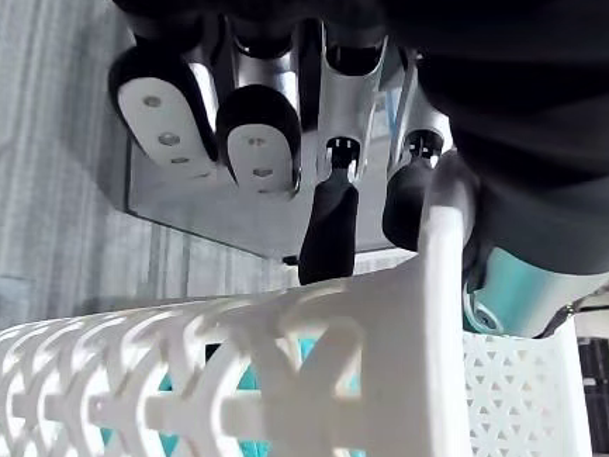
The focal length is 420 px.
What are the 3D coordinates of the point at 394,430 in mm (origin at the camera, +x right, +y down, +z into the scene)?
(14, 31, 64)

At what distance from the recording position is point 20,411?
171 millimetres

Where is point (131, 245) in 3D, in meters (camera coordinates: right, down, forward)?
(-0.308, 0.030, 0.823)

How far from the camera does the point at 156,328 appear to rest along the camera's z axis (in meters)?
0.12

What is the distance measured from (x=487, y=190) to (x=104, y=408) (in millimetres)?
118

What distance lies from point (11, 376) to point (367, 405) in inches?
6.49

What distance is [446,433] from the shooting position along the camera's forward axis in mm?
60

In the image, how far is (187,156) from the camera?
0.12 meters

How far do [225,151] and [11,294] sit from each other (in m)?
0.68

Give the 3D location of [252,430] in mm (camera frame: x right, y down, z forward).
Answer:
(-10, 40, 88)

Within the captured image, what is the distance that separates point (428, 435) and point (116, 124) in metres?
0.86

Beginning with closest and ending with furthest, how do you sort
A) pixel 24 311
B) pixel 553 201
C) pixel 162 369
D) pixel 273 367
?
pixel 553 201 → pixel 273 367 → pixel 162 369 → pixel 24 311

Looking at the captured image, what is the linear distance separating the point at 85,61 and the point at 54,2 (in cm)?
9.6

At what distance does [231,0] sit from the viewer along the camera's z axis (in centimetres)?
7.0

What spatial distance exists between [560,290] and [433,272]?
0.107ft

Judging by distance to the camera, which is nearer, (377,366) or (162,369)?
(377,366)

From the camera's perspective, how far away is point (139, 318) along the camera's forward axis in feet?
0.47

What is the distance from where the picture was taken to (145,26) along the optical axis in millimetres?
86

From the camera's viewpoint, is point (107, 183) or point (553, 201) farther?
point (107, 183)

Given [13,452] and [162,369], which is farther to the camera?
[13,452]

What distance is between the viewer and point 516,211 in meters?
0.07

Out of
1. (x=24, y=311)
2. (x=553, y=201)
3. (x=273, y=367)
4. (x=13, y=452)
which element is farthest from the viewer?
(x=24, y=311)

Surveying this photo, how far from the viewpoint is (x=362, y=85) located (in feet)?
0.35
